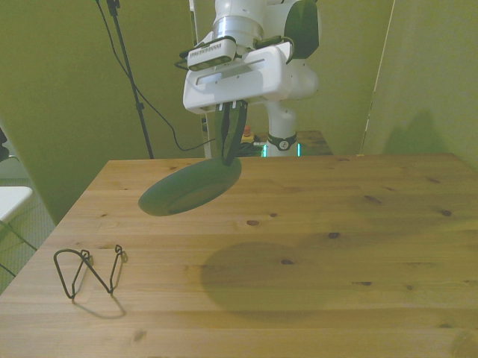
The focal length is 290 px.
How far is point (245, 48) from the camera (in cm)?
44.4
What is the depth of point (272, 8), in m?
0.52
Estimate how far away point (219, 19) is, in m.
0.45
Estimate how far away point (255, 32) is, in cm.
44.7
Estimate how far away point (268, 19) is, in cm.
51.1
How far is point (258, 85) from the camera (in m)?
0.42
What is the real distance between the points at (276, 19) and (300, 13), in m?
0.04
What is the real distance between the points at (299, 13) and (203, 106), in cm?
22.8
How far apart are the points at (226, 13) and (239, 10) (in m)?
0.02
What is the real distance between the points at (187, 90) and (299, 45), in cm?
21.4
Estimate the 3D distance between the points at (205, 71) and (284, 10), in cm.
17.8
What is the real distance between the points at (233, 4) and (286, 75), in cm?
14.8
